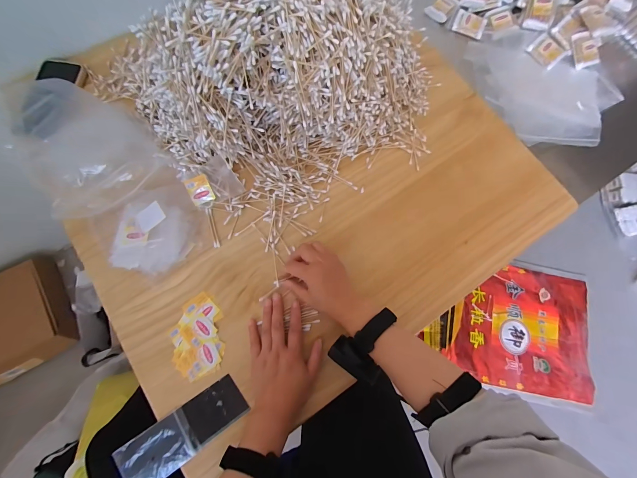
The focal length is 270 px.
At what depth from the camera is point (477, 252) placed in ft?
1.54

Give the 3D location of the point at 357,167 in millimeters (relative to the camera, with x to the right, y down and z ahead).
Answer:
(72, -131, 497)

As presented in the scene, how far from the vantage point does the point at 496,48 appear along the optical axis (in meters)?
0.65

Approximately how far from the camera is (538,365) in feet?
3.03

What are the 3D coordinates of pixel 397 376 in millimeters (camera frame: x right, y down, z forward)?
(96, 167, 328)

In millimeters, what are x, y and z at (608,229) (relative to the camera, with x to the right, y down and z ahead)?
(1165, -39, 1087)

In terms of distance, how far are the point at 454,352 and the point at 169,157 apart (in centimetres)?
98.1

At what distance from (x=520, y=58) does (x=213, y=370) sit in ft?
3.03

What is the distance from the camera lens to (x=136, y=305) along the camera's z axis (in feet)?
1.36

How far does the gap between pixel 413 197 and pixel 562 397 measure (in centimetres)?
98.0

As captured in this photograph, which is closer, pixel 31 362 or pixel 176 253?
pixel 176 253

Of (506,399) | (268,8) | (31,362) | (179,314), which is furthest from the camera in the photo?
(31,362)

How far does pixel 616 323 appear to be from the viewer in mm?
1066

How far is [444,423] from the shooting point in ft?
0.88

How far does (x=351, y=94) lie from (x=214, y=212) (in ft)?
0.96

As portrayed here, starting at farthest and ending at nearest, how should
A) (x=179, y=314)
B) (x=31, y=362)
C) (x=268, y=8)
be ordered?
(x=31, y=362), (x=179, y=314), (x=268, y=8)

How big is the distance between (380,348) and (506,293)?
887mm

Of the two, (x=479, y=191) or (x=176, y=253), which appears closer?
(x=176, y=253)

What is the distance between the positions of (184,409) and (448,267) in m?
0.47

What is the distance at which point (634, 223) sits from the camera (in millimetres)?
1015

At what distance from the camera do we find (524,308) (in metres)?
0.98

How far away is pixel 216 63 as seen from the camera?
0.35m
